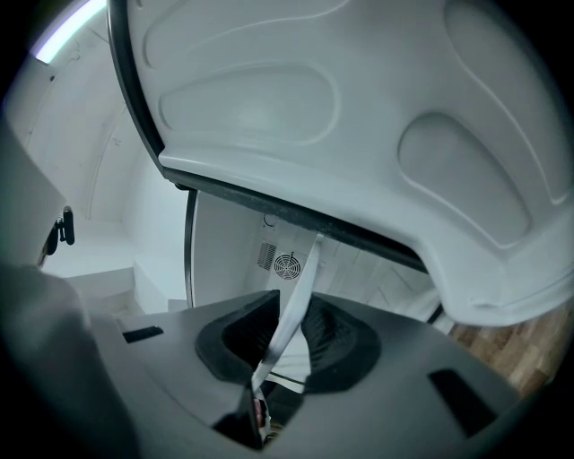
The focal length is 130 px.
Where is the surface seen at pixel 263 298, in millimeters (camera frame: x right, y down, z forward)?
(-17, 50, 89)

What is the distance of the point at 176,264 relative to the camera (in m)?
0.679

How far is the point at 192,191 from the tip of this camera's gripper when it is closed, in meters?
0.195

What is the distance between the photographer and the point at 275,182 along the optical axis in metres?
0.072

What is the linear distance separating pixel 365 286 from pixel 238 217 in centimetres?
36.9

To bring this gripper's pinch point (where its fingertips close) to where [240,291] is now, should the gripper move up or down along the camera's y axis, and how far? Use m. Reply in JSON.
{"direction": "down", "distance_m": 0.161}

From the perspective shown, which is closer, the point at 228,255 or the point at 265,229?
the point at 228,255

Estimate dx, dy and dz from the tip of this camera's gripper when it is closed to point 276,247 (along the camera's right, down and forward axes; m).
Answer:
(-0.023, 0.004, 0.274)

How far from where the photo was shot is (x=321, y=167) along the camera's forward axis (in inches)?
2.55

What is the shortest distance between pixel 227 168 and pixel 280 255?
32.5 cm

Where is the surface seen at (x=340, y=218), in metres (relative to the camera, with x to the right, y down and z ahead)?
(0.028, -0.005, 0.069)

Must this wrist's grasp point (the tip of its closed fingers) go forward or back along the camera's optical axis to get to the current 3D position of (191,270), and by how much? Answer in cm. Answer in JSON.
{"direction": "forward", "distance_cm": 11.2}

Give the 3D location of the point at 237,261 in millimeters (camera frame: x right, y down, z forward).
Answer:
(-134, 90, 345)

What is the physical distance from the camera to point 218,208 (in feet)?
0.736

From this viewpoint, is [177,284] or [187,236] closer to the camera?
[187,236]

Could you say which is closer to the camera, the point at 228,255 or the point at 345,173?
the point at 345,173

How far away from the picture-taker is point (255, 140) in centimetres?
6.7

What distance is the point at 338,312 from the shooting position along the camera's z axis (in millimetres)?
70

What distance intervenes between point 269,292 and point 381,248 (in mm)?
85

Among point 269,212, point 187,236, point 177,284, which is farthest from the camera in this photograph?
point 177,284

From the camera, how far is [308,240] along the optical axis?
1.159 ft

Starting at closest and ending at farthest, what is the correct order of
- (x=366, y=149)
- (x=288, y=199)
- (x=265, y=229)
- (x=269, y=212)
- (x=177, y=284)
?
(x=366, y=149) < (x=288, y=199) < (x=269, y=212) < (x=265, y=229) < (x=177, y=284)

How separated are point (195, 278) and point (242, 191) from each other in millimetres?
232

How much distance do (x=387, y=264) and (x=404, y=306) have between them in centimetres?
11.8

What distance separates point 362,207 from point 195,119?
0.395ft

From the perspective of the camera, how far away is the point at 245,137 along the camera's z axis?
6.8 centimetres

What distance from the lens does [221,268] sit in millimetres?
291
